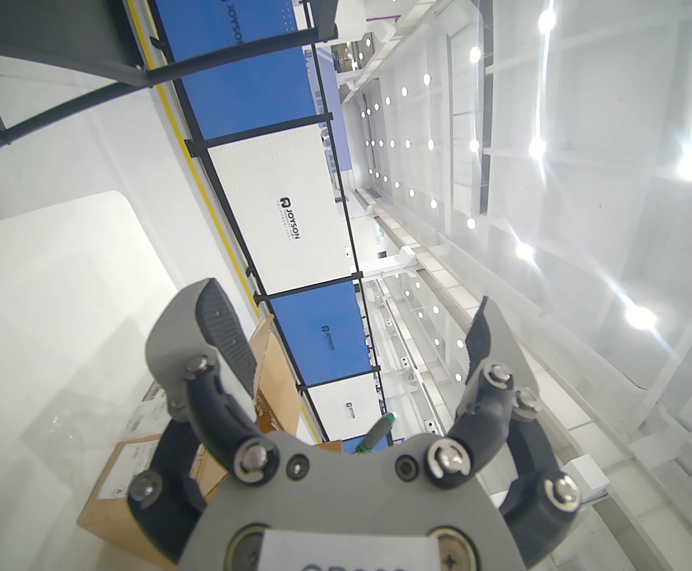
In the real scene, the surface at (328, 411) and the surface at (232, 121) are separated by 3.9 metres, point to point.
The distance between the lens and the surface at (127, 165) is 1.4 metres.
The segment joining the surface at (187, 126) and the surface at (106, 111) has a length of 1.0 metres.
